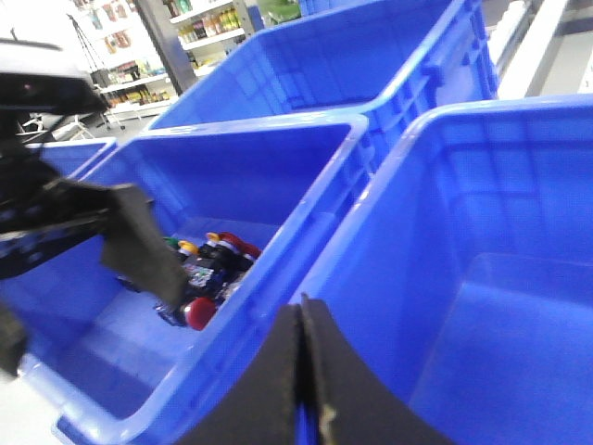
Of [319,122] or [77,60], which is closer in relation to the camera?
[77,60]

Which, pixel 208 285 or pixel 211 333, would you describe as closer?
pixel 211 333

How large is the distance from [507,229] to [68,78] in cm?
36.2

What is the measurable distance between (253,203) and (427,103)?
25.6cm

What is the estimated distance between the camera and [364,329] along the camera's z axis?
1.030 ft

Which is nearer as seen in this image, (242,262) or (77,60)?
(77,60)

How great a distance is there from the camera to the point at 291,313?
0.104 meters

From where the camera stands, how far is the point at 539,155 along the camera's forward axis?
0.342 metres

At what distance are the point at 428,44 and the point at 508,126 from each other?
7.23 inches

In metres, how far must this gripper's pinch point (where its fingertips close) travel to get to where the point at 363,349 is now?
0.212

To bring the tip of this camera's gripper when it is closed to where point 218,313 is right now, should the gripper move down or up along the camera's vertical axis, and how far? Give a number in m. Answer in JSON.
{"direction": "down", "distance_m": 0.034}

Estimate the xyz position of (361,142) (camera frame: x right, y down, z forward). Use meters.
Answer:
(0.061, -0.062, 0.409)

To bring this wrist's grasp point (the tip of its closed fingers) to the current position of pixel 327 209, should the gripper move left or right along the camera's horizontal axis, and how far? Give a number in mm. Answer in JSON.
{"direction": "right", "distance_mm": 24}

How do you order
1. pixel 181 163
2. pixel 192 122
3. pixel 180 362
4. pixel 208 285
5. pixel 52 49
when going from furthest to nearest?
pixel 192 122 → pixel 181 163 → pixel 208 285 → pixel 180 362 → pixel 52 49

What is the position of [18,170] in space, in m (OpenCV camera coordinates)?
(-0.135, -0.020, 0.226)

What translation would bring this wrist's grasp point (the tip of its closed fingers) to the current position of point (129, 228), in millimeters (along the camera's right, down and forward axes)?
(-94, -23, 139)

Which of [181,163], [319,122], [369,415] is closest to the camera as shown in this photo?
[369,415]

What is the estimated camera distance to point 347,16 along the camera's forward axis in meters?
0.717

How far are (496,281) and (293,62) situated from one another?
0.575 m

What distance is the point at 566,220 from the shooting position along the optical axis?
0.369 m

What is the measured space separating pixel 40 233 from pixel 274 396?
8.15 inches

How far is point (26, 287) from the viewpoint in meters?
0.584

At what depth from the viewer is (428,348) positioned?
0.389 metres

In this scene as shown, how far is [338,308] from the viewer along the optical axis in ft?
0.953

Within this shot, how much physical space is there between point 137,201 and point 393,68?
0.577 m

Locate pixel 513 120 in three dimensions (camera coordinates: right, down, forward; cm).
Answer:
(16.0, -6.7, 33.3)

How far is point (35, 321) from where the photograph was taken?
596mm
